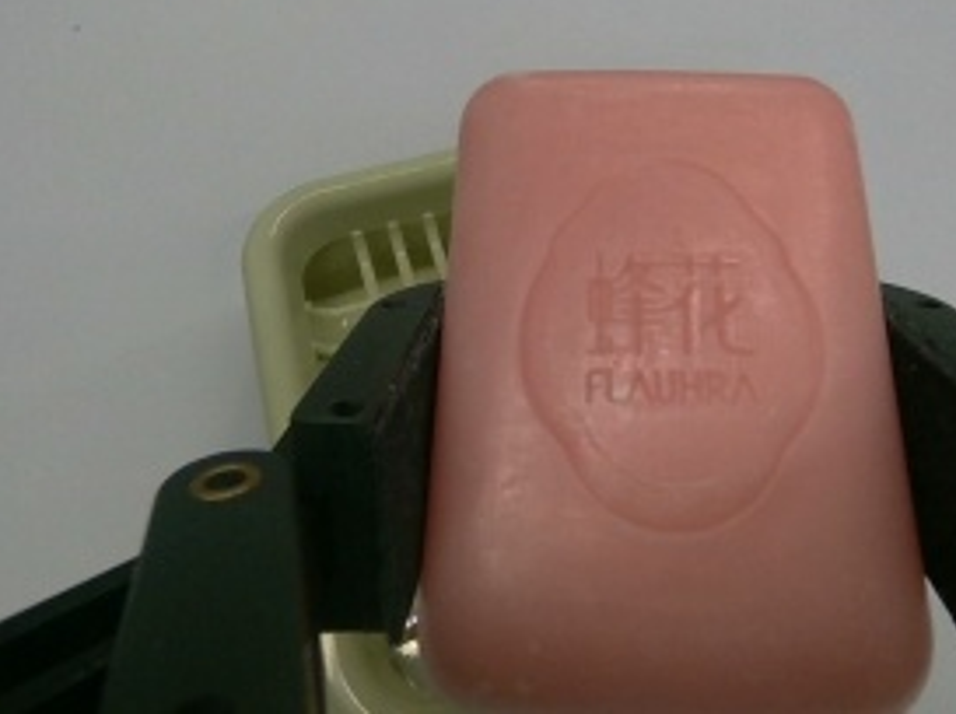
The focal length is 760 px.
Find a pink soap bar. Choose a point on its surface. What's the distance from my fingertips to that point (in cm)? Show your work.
Where the fingertips would meet: at (635, 344), depth ≈ 11.4 cm
Pink soap bar: at (677, 561), depth ≈ 7.3 cm
Ahead = object depth − fingertip depth = 7.3 − 11.4 = -4.1 cm
Right of the fingertips ≈ 0.1 cm
Down from the fingertips ≈ 1.8 cm
Distance = √(ahead² + right² + down²) = √((-4.1)² + 0.1² + 1.8²) = 4.5 cm
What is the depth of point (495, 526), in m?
0.07
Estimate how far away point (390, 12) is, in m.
0.25
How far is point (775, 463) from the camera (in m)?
0.08
